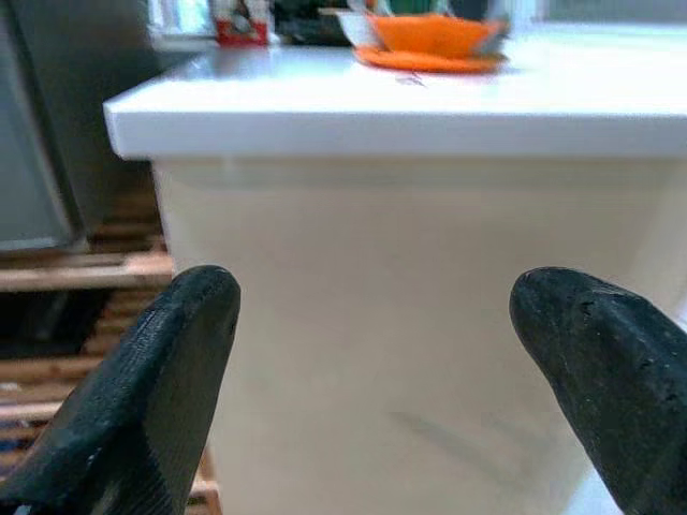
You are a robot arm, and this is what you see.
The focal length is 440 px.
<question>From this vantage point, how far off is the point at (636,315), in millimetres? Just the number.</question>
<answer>70</answer>
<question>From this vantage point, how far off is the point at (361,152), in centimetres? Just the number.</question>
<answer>34.6</answer>
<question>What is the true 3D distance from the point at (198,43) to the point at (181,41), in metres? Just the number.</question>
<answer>0.030</answer>
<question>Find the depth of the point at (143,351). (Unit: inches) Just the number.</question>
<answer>2.5</answer>
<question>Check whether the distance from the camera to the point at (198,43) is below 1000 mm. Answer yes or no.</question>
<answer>Yes</answer>
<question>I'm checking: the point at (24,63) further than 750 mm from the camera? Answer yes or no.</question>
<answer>No</answer>
